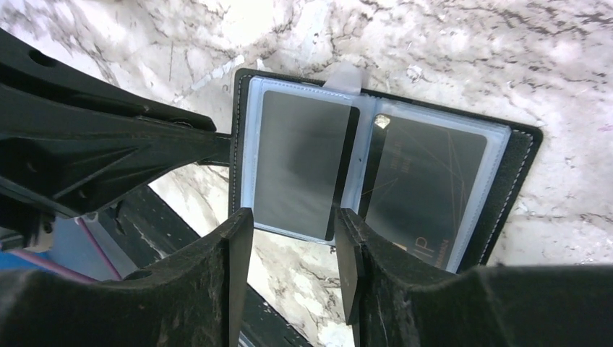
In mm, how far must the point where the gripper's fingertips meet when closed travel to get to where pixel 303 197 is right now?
37

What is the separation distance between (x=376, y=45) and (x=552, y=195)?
0.356 ft

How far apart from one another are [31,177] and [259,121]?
10.7 centimetres

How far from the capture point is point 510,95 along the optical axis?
0.136 metres

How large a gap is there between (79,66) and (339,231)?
0.367 metres

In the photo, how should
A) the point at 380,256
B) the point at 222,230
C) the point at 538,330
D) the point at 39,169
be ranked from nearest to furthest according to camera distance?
the point at 538,330
the point at 380,256
the point at 222,230
the point at 39,169

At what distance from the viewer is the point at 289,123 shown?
0.566ft

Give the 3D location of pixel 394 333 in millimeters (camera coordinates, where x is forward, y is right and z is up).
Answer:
(61, 17, -31)

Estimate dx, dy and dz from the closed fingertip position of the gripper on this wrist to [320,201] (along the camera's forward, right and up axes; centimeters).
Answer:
(3.5, 1.4, 0.3)

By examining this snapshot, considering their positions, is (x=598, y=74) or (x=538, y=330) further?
(x=598, y=74)

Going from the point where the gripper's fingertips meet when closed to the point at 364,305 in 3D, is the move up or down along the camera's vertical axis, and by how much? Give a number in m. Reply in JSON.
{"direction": "down", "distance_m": 0.018}

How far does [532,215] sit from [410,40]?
101 mm

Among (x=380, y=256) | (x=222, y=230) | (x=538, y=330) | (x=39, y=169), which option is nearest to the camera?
(x=538, y=330)

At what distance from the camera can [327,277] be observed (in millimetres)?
223

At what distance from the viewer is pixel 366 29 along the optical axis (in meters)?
0.163

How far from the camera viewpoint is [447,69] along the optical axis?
147 mm

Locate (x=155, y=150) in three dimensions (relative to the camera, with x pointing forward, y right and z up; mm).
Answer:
(157, -77, 13)

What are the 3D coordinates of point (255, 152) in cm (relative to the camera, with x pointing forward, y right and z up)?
(18.4, -3.1, 1.4)

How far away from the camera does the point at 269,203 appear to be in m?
0.193

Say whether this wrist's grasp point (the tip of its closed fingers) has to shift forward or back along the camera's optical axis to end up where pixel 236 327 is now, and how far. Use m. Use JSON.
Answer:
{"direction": "back", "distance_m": 0.034}

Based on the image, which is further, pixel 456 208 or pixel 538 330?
pixel 456 208

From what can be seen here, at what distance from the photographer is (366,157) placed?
0.552ft

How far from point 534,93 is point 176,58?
243 mm

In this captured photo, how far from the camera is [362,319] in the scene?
3.56 inches

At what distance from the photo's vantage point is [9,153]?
0.415 ft

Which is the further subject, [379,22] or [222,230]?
[379,22]

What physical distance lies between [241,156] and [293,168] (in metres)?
0.033
